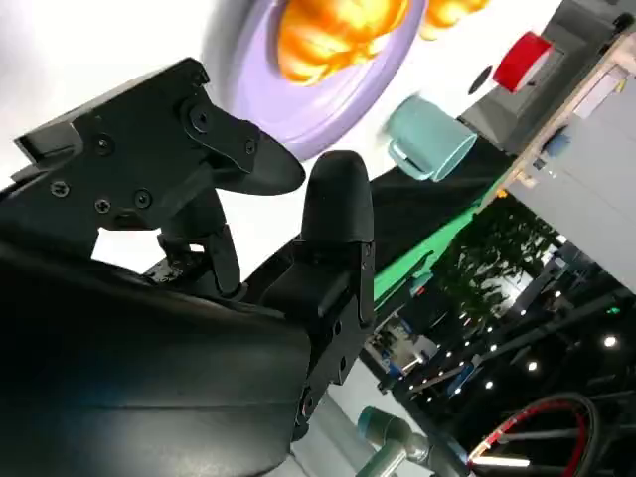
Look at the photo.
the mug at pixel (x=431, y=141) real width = 0.109 metres
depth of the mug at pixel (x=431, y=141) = 0.475 metres
